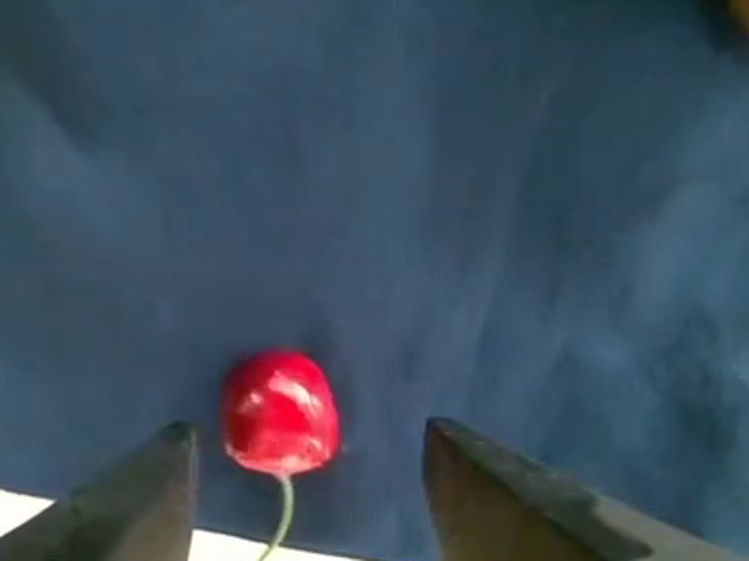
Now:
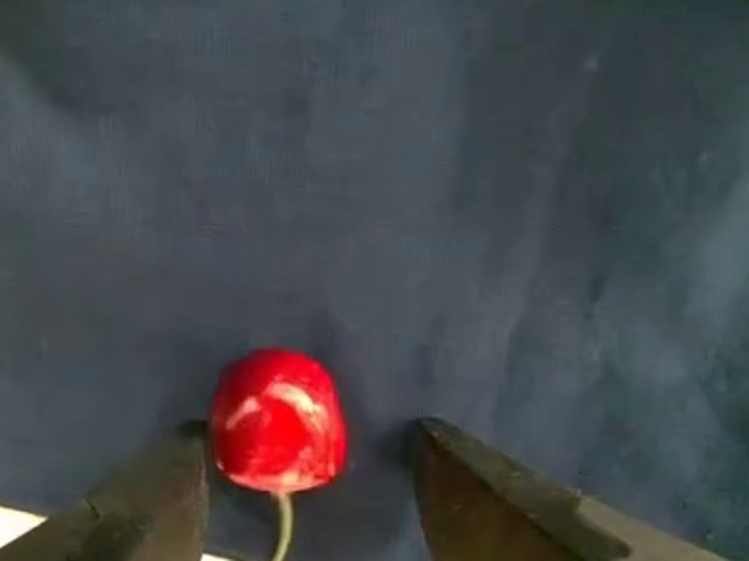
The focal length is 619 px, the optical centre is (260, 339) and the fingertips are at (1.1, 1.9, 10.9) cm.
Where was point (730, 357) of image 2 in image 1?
[669, 346]
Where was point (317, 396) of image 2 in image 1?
[312, 390]
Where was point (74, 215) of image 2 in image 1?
[89, 228]
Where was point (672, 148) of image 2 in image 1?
[615, 165]
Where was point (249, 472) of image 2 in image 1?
[254, 457]
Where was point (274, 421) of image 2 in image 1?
[275, 412]
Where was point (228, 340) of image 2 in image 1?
[230, 340]
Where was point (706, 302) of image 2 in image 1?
[648, 298]
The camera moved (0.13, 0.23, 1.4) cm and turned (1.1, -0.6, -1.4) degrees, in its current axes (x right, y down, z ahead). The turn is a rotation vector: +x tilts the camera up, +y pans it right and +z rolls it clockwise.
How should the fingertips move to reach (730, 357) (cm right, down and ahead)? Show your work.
Same point in image 1: (669, 346)
Lens distortion: small
With the camera's turn undone = (669, 346) rotated by (-1.1, 0.6, 1.4) degrees = (678, 368)
Disparity in x = 678 - 730 = -52 px
Pixels from centre = 678 - 260 = 418 px
Depth = (focal length × move right - pixels from centre × move ahead) / disparity = (619 × 0.13 - 418 × 1.4) / (-52) = (80.47 - 585.2) / (-52) = -504.73 / (-52) = 9.7 cm
Right of the camera = (x - centre x) × depth / focal length = (730 - 260) × 9.7 / 619 = 7.4 cm
Down from the camera = (y - centre y) × depth / focal length = (357 - 339) × 9.7 / 619 = 0.3 cm
From the fingertips = (right, down, depth) - fingertips = (7.4, 0.3, 9.7) - (1.1, 1.9, 10.9) = (6.3, -1.6, -1.2) cm
Is that point where the fingertips would close? no
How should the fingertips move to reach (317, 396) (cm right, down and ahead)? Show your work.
Same point in image 1: (312, 390)
Lens distortion: small
With the camera's turn undone = (312, 390) rotated by (-1.1, 0.6, 1.4) degrees = (317, 403)
Disparity in y = 403 - 396 = 7 px, too small to triangulate
Depth by eye ≈ 10.1 cm
Right of the camera = (x - centre x) × depth / focal length = (317 - 260) × 10.1 / 619 = 0.9 cm
Down from the camera = (y - centre y) × depth / focal length = (396 - 339) × 10.1 / 619 = 0.9 cm
From the fingertips = (right, down, depth) - fingertips = (0.9, 0.9, 10.1) - (1.1, 1.9, 10.9) = (-0.2, -1.0, -0.8) cm
Is that point where the fingertips would close? maybe
